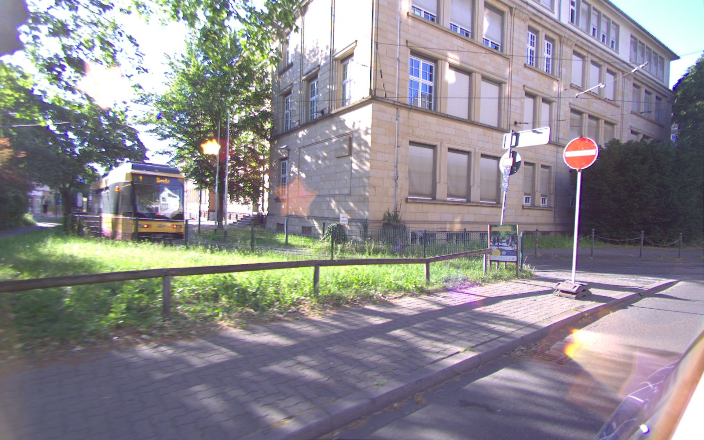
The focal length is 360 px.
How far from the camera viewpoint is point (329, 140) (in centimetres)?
1815

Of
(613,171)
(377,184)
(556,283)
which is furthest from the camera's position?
(613,171)

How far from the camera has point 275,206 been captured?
23988mm

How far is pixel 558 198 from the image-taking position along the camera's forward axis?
23407 millimetres

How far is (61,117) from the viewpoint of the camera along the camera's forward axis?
102 ft

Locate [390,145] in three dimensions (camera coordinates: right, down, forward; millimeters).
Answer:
(1865, -2932, 15742)

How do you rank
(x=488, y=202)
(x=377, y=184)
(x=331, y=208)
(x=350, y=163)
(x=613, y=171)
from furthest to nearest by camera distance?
1. (x=613, y=171)
2. (x=488, y=202)
3. (x=331, y=208)
4. (x=350, y=163)
5. (x=377, y=184)

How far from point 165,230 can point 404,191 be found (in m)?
9.96

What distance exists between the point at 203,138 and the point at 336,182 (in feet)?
35.8

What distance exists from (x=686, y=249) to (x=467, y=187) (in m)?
11.7

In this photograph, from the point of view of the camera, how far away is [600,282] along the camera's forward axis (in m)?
8.40

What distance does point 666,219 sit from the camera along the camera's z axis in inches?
799

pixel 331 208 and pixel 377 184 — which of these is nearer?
pixel 377 184

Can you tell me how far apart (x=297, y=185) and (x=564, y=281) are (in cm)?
1543

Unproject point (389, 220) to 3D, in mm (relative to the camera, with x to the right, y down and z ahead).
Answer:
(1834, 194, 15786)

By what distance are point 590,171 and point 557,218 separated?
3.48 meters

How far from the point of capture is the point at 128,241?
13.2m

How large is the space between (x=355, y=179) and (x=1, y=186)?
62.9 ft

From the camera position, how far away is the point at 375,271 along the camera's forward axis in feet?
25.5

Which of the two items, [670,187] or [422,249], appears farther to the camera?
[670,187]

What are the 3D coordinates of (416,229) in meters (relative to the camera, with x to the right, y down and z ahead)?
(3.17, 0.59, 16.61)

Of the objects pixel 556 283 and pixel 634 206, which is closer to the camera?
pixel 556 283

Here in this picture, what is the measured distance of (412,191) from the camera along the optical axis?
55.5ft
